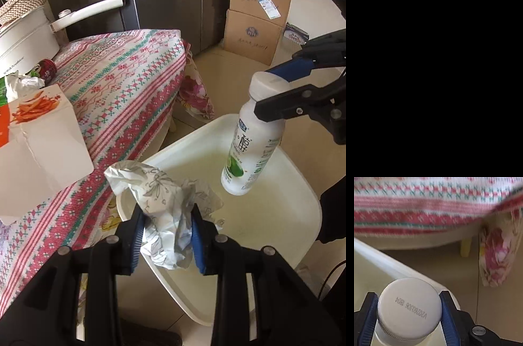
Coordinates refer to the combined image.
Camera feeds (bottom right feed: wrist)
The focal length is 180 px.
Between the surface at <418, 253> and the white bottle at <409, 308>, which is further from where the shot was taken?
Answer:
the surface at <418, 253>
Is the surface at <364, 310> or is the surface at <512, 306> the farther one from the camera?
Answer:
the surface at <512, 306>
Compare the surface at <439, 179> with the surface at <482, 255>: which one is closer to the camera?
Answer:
the surface at <439, 179>
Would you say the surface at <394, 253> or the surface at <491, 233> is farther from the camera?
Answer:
the surface at <394, 253>
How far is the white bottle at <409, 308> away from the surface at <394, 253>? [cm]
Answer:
roughly 41.4 centimetres
